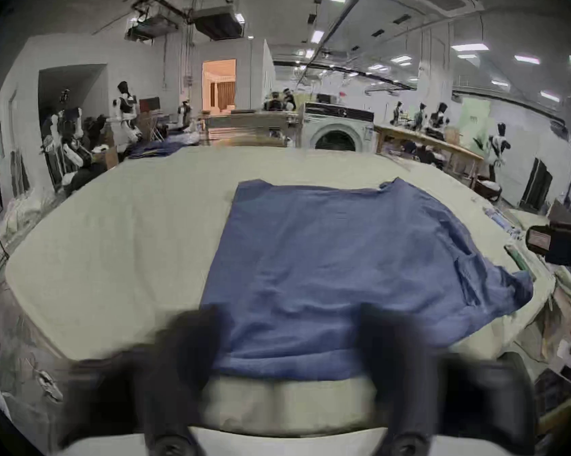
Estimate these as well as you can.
Tell me how far into the scene the spot at <421, 247> sits, measured from the camera. Report lengths in cm. Tell me briefly. Answer: Maybe 33.4 cm.
Next: the spot at <225, 234> or the spot at <237, 56>, which is closer to the camera? Answer in a sentence. Answer: The spot at <225, 234> is nearer.
distance from camera to the spot at <286, 268>? Report lengths in cm. Tell me briefly. Answer: Depth: 29.3 cm.
Guess how far the spot at <290, 178> is from the lens. Report lengths in cm. Tell me briefly. Answer: Somewhere near 61.1 cm.
distance from the spot at <166, 85> to the spot at <217, 288>? Report lengths in cm. Tell me briefly. Answer: Roughly 651.5 cm in a straight line.
Which is closer: the spot at <166, 85>, the spot at <217, 288>? Answer in a sentence. Answer: Pretty sure it's the spot at <217, 288>.
